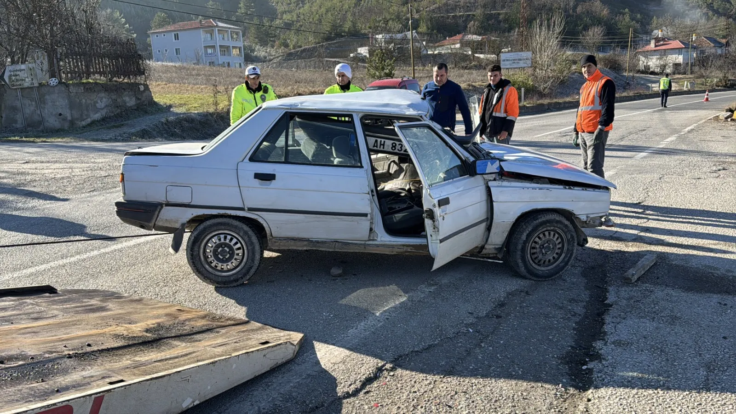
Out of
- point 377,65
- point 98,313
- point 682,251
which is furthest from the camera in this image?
point 377,65

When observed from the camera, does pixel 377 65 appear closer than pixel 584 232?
No

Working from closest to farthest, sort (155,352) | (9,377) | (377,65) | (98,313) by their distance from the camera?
(9,377), (155,352), (98,313), (377,65)

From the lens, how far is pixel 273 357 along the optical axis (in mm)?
3566

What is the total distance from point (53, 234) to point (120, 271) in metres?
1.97

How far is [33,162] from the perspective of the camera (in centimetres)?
1241

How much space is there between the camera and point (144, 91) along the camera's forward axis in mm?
22594

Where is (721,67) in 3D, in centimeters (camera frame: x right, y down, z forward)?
(4781, -1888, 7512)

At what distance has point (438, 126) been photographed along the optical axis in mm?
5195

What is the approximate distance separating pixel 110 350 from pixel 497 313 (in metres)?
2.81

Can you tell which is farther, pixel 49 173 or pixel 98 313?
pixel 49 173

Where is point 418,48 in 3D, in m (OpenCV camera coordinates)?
(6.82, -21.31, 74.50)

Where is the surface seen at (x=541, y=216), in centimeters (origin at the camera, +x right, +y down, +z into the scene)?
(160, 9, 514)

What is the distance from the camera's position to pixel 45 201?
873cm

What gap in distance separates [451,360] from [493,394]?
47cm

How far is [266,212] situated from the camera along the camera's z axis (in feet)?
16.1

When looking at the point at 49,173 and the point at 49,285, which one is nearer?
the point at 49,285

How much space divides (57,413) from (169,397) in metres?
0.58

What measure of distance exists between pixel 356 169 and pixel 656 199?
5499mm

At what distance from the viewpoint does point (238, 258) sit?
4.97m

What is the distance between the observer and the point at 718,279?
509 cm

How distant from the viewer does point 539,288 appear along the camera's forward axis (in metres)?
5.00

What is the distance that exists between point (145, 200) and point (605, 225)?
527 centimetres
